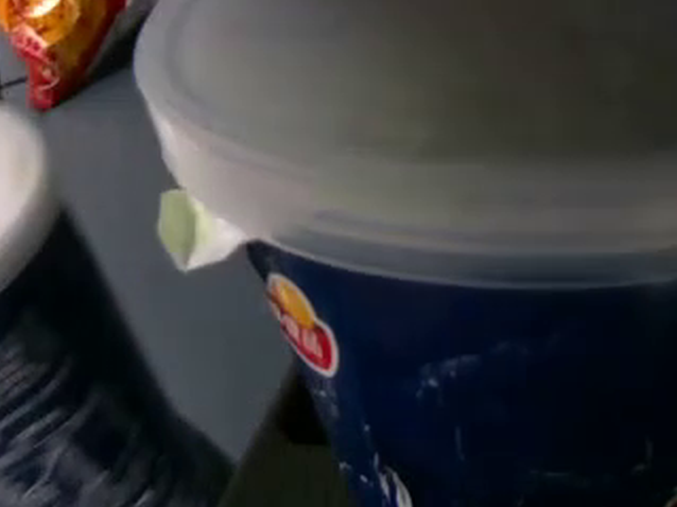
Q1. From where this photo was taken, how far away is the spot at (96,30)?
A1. about 21.2 in

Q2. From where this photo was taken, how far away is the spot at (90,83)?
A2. about 21.7 in

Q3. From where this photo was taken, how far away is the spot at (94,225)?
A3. about 17.4 in

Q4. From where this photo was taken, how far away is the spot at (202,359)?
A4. about 14.3 in

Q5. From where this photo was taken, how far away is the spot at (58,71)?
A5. about 21.1 in

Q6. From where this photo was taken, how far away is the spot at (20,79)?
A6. about 22.5 in

